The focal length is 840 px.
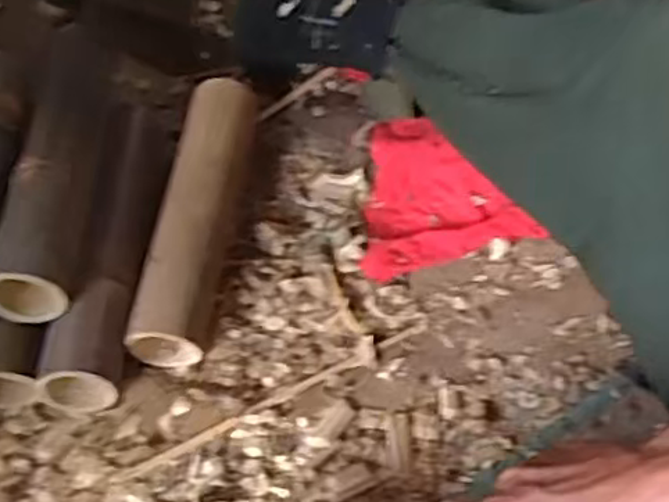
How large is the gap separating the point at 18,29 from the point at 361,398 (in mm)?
530

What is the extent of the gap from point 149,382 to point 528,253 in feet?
1.07

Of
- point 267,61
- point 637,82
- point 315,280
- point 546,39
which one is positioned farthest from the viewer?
point 267,61

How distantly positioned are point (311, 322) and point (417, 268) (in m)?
0.10

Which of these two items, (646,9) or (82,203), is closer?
(646,9)

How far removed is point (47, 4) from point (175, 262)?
14.83 inches

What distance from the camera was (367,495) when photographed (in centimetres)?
59.5

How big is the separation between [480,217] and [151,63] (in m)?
0.36

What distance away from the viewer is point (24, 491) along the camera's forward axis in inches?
23.39

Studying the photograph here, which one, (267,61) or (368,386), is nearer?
(368,386)

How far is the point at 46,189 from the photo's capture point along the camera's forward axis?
62.9cm

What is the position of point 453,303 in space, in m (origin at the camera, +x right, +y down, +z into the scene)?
(0.098, 0.044, 0.689)

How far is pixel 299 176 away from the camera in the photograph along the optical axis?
2.499 feet

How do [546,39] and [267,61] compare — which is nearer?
[546,39]

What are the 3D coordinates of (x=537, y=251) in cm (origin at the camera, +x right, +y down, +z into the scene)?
(17.1, 0.2, 70.8)

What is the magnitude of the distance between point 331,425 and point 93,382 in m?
0.17

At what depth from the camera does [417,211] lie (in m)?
0.72

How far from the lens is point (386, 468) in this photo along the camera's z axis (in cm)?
60.7

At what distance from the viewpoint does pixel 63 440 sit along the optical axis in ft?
2.01

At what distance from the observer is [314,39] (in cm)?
76.8

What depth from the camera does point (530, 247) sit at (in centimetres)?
70.7

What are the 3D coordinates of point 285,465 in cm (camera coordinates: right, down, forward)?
(-3.6, 15.7, 60.5)

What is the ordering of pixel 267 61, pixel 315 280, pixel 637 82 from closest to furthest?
1. pixel 637 82
2. pixel 315 280
3. pixel 267 61
